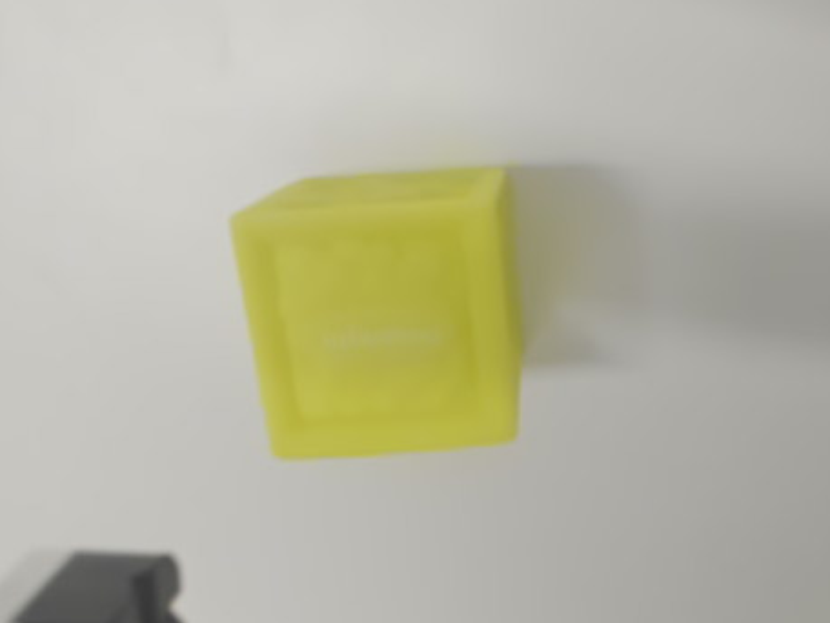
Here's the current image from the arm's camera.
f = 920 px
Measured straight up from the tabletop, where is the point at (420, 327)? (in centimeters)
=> Its height is 4.7 centimeters.
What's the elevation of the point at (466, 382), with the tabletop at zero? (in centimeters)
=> It's 4.8 centimeters up.
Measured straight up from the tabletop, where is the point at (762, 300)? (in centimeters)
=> Its height is 0.0 centimeters.
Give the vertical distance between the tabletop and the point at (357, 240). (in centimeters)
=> It's 4.7 centimeters up.
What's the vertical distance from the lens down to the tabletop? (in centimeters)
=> The camera is at 23.8 centimeters.
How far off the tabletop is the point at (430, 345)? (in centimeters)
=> It's 4.7 centimeters up.
